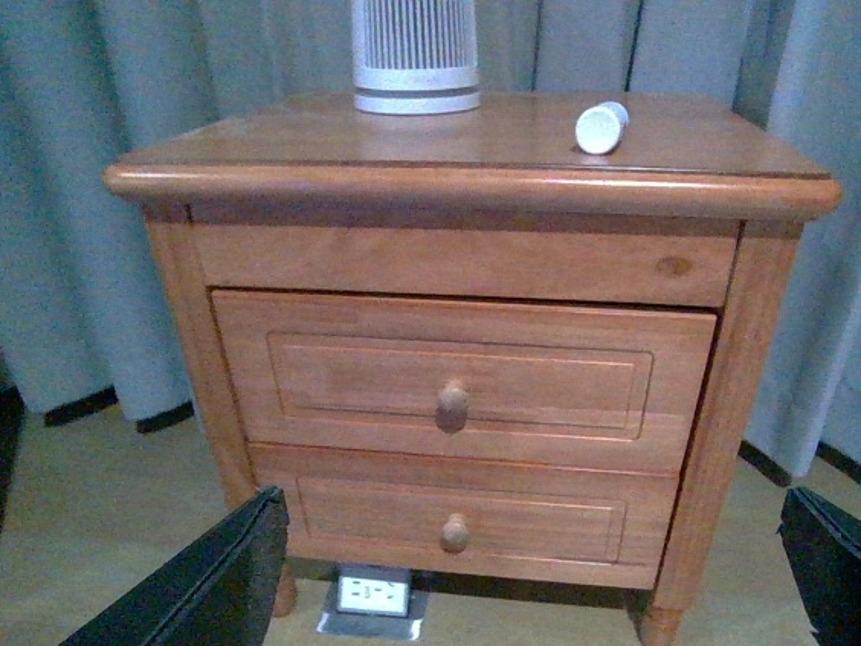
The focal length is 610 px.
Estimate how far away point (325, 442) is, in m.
0.526
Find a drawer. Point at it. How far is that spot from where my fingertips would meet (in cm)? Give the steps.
Where the fingertips would meet: at (528, 510), depth ≈ 10.0 cm
Drawer: at (591, 388), depth ≈ 46.7 cm
Forward = object depth − fingertip depth = 46.7 − 10.0 = 36.7 cm
Right of the fingertips ≈ 7.7 cm
Down from the fingertips ≈ -1.1 cm
Distance = √(forward² + right² + down²) = √(36.7² + 7.7² + (-1.1)²) = 37.5 cm
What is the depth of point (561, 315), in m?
0.436
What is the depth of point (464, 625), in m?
0.679
